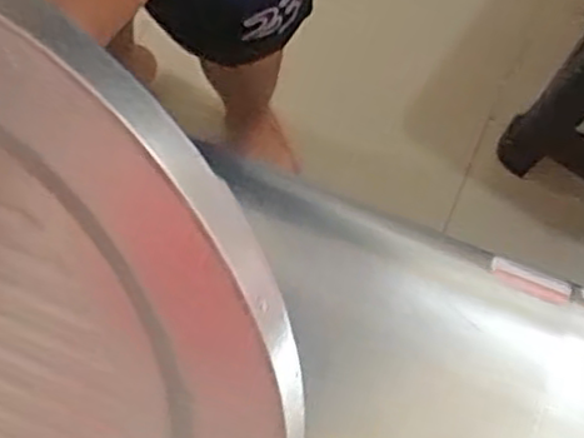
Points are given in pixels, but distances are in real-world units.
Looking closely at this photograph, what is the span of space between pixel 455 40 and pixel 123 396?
1.258 metres

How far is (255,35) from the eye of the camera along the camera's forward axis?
825mm

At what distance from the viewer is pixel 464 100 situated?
142.5 cm

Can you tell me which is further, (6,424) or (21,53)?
(6,424)

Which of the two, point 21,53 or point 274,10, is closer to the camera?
point 21,53

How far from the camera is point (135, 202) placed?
0.831 feet

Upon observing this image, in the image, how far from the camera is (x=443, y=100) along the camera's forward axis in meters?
1.438

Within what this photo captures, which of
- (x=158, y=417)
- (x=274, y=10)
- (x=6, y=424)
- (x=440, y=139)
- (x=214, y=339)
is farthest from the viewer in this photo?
(x=440, y=139)

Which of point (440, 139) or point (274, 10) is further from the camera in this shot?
point (440, 139)

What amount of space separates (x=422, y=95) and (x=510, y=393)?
1.121 meters

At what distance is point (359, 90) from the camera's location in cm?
149.3

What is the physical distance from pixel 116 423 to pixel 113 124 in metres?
0.123

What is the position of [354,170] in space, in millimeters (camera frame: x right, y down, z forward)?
(111, -85, 1450)

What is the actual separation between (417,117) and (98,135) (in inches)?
48.81

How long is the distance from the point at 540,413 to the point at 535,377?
0.056ft

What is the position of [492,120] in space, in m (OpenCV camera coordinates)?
(0.343, -0.168, 1.399)

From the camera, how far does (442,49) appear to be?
145.7cm

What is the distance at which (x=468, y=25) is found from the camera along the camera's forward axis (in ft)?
4.741

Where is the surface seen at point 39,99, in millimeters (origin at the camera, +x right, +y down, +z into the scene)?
(-74, -35, 247)

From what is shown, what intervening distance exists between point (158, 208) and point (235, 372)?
59 millimetres

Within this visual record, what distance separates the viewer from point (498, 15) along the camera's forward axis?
4.712 ft

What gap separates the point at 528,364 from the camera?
37.7 cm

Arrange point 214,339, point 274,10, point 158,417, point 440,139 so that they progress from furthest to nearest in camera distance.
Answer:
point 440,139 → point 274,10 → point 158,417 → point 214,339
